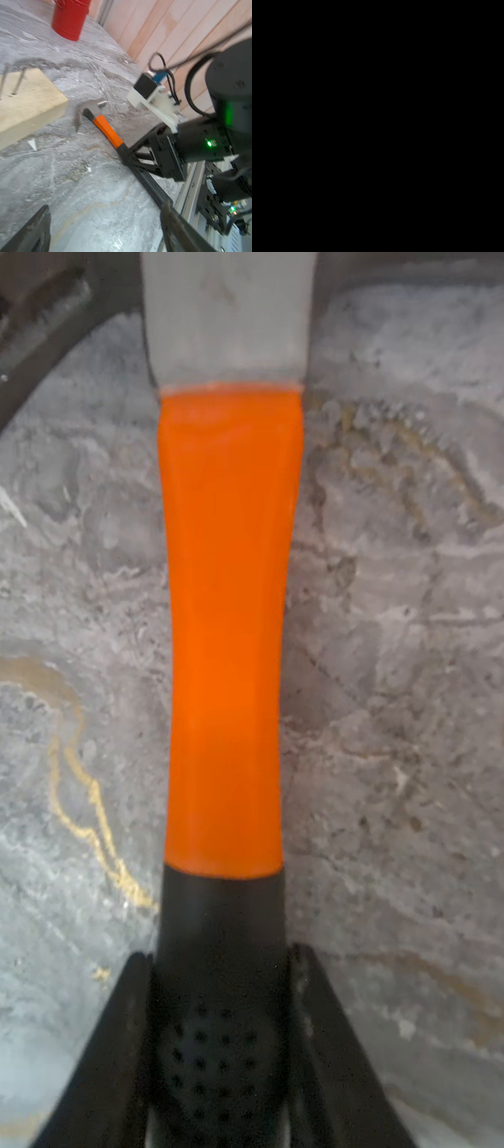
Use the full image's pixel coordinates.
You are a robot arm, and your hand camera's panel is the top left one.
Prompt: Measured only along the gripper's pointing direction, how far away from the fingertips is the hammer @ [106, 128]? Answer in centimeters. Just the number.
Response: 18.6

